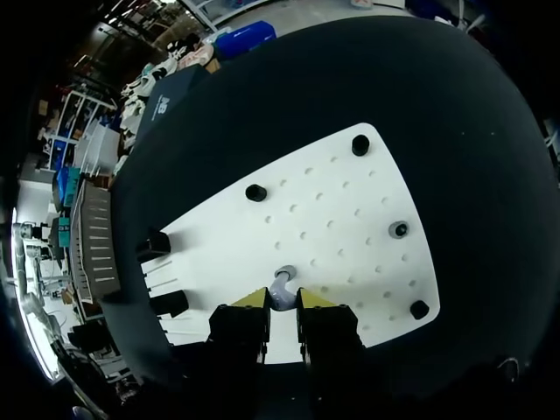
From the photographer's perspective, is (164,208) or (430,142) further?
(164,208)

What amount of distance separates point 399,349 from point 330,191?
14.2cm

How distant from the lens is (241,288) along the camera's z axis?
0.138 m

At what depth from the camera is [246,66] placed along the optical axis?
16.2cm

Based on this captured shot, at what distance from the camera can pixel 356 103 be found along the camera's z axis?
121 mm

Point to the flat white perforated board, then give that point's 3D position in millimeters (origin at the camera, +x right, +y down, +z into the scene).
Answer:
(350, 219), at (43, 0, 115)

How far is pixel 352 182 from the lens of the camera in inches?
4.56

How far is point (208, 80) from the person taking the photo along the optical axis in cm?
18.1

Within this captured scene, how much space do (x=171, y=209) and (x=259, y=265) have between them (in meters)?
0.125

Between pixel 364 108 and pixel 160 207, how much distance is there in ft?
0.780

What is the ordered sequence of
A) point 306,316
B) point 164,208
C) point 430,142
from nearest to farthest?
point 306,316, point 430,142, point 164,208

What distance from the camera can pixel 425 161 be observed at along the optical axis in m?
0.103

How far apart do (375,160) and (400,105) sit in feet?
0.211

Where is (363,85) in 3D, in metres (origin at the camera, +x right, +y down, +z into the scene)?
(0.070, -0.118, 0.119)

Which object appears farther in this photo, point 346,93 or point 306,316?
point 346,93

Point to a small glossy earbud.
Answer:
(283,280)

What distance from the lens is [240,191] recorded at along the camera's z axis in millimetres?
142

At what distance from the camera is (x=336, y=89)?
0.127 m

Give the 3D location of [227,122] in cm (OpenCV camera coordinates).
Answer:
(-5.6, -9.7, 16.0)
